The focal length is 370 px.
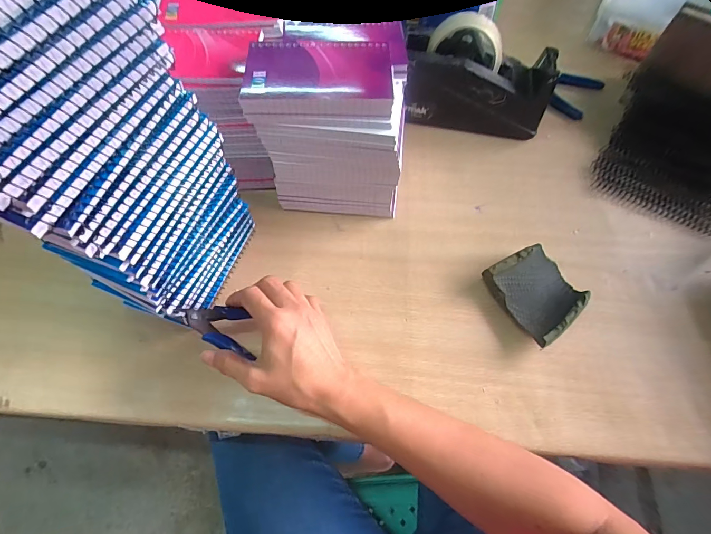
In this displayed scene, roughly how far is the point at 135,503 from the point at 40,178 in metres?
1.232

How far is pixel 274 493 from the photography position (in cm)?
46.0

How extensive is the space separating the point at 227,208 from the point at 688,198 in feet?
1.805

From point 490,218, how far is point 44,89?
413mm

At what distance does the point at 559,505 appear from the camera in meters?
0.247

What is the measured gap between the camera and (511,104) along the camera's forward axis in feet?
1.542

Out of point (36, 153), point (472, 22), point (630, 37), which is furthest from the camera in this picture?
point (630, 37)

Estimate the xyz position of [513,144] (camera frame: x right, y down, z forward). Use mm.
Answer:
(215, -167, 507)

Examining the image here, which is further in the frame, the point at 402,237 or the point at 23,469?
the point at 23,469

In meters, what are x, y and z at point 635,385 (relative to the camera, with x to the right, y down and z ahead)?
(0.273, 0.115, 0.362)

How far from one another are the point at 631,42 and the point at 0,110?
2.486 ft

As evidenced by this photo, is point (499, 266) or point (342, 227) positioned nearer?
point (499, 266)

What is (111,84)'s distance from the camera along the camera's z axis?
205 millimetres

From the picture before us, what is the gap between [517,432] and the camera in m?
0.342

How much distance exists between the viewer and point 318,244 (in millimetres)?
434

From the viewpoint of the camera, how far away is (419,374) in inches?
14.23

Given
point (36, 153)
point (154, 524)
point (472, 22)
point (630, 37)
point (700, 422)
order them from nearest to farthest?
point (36, 153), point (700, 422), point (472, 22), point (630, 37), point (154, 524)

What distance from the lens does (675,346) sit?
0.373 m

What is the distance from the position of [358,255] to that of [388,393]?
17.0 centimetres

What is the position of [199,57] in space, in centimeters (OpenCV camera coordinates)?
(-15.2, -20.4, 36.2)

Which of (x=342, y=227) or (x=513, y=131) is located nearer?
(x=342, y=227)

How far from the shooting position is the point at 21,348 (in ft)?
1.216

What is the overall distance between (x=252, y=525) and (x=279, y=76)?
0.497 meters
